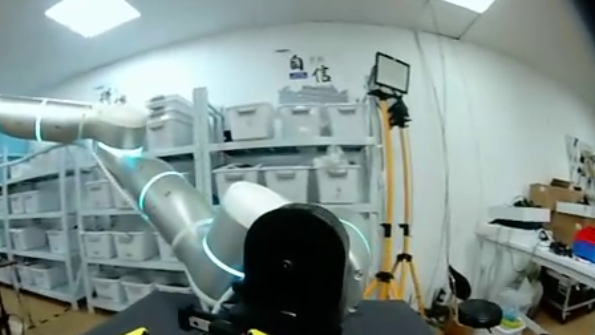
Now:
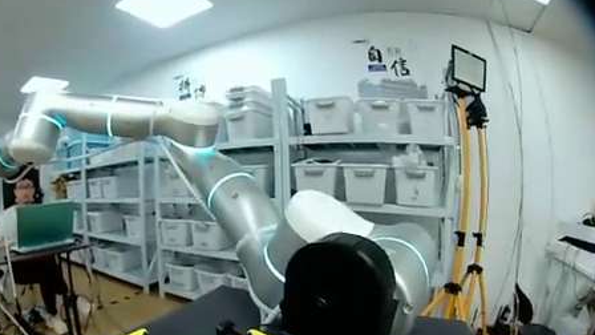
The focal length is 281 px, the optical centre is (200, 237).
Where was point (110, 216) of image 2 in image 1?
[33, 231]
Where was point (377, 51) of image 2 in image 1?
[300, 59]
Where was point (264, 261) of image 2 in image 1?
[205, 253]
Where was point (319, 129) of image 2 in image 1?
[239, 135]
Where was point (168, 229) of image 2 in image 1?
[91, 242]
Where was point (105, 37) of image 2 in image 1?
[32, 46]
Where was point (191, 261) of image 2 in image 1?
[117, 273]
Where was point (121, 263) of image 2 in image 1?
[47, 281]
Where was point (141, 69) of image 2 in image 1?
[64, 80]
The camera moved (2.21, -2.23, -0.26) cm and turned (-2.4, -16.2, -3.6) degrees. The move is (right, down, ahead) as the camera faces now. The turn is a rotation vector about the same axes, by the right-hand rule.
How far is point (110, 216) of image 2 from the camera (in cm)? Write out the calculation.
In image 1: (33, 231)
Lens distortion: too large to triangulate
Estimated depth ~ 305.8 cm
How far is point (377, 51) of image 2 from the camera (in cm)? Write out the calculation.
In image 1: (300, 59)
Lens distortion: too large to triangulate
Estimated depth ~ 147.8 cm
